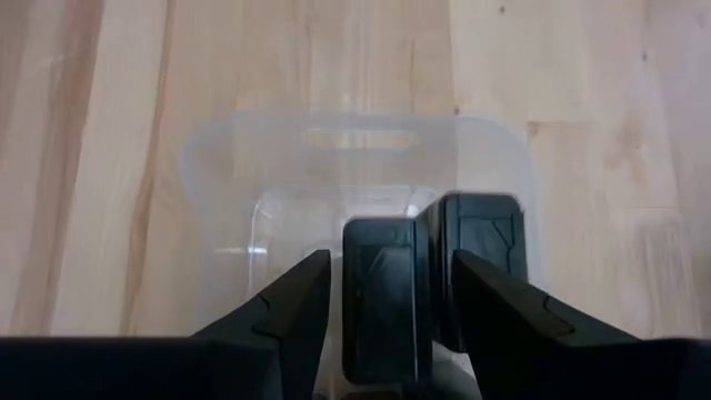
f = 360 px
Find the depth of the spot at (622, 116).
0.233 metres
Find the depth of the spot at (654, 35).
0.246 metres
Find the depth of the spot at (7, 330).
0.200 metres
Find the depth of the spot at (561, 303).
0.070 metres
Find the depth of the spot at (496, 165).
0.225 metres
